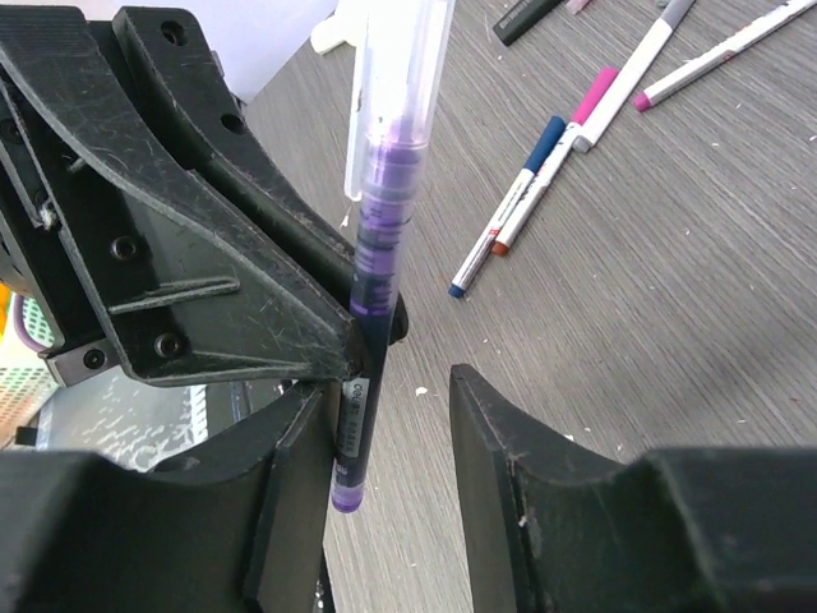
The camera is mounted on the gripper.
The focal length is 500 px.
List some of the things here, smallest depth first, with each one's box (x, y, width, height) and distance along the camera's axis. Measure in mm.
- white marker: [633, 0, 184, 112]; 273 mm
- white marker: [573, 0, 121, 153]; 314 mm

